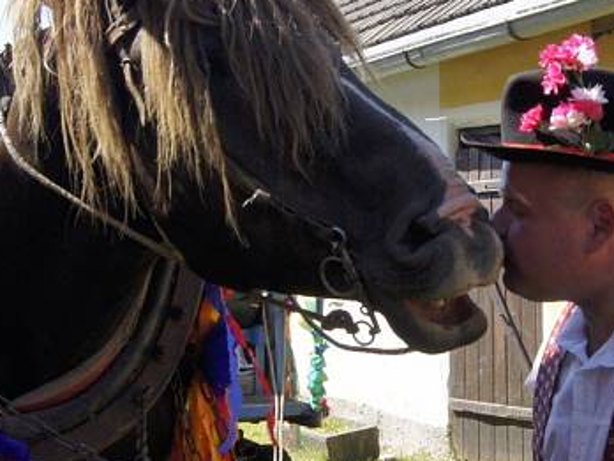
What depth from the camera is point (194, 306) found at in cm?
234

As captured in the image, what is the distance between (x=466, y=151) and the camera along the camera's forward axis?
703 cm

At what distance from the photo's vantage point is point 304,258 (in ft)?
5.58

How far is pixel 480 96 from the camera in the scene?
6942 mm

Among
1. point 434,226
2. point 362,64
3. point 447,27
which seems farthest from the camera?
point 447,27

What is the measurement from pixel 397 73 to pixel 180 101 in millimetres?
6156

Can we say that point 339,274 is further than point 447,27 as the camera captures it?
No

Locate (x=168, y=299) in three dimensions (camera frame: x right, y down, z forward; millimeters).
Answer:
(-262, 132, 2297)

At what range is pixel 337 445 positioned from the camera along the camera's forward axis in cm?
725

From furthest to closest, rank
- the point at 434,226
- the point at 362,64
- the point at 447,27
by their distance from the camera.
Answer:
the point at 447,27 > the point at 362,64 > the point at 434,226

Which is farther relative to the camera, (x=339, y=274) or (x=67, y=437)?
(x=67, y=437)

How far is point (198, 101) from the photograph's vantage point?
1700 millimetres

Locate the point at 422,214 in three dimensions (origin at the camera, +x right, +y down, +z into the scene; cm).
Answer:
(15, -2, 158)

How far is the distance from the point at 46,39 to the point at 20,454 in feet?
2.27

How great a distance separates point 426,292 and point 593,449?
0.33 meters

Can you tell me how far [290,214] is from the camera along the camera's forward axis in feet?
5.53

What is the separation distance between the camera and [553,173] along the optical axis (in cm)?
167

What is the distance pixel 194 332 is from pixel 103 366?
1.07 feet

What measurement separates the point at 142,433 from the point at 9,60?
0.73m

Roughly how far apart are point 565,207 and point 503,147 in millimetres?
120

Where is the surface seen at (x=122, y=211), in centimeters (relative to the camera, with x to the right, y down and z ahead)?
(-29, -3, 193)

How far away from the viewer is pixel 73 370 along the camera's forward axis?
2173 mm

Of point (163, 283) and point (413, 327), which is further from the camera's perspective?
point (163, 283)
